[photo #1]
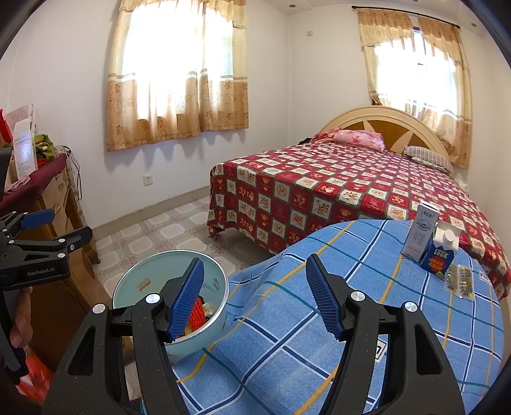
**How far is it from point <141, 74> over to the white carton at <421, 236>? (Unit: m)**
1.876 meters

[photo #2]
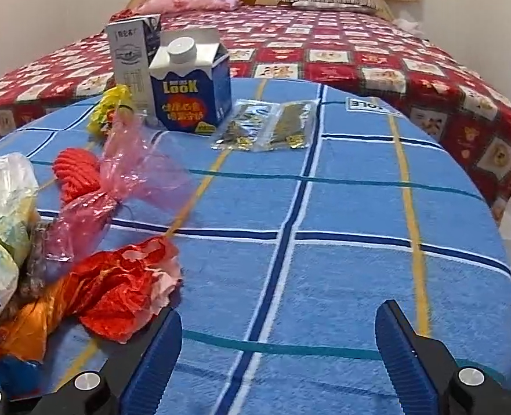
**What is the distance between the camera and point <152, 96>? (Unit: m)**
0.382 meters

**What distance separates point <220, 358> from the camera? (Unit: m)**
0.150 meters

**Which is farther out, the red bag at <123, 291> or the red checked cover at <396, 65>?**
The red checked cover

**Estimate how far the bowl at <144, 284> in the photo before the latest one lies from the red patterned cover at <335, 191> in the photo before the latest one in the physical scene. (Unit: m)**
0.689 meters

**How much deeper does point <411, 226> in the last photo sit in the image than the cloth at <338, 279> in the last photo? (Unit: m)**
0.030 meters

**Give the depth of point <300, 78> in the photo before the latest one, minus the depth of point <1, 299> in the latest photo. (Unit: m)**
2.296 meters

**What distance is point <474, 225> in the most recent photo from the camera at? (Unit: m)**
0.213 meters

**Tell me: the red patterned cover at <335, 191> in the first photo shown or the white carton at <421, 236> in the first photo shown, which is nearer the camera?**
The white carton

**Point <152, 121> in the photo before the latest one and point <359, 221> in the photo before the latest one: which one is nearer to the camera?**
Point <359, 221> in the photo before the latest one

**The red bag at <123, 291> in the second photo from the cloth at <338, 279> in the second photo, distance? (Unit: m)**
0.111 meters

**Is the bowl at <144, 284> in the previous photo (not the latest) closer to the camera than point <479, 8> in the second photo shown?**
Yes

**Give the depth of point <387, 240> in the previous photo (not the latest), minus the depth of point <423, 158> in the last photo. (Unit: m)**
0.101 meters

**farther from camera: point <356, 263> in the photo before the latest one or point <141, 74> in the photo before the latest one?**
Point <141, 74> in the photo before the latest one

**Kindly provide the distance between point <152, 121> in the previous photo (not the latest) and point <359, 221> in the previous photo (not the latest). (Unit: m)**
1.570 meters

